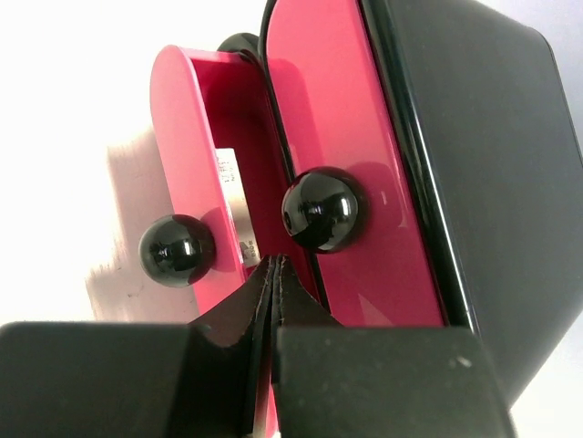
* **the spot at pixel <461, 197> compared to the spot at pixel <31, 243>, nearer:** the spot at pixel <461, 197>
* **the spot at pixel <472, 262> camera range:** 114 millimetres
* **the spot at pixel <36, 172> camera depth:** 202 millimetres
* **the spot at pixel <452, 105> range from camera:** 125 millimetres
